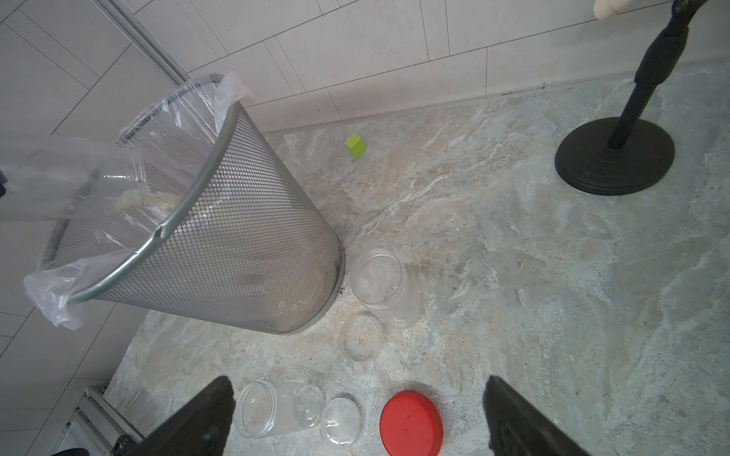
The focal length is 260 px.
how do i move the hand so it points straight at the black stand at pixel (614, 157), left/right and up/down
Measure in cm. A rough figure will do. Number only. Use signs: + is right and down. (33, -3)
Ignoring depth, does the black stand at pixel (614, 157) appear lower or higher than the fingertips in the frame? higher
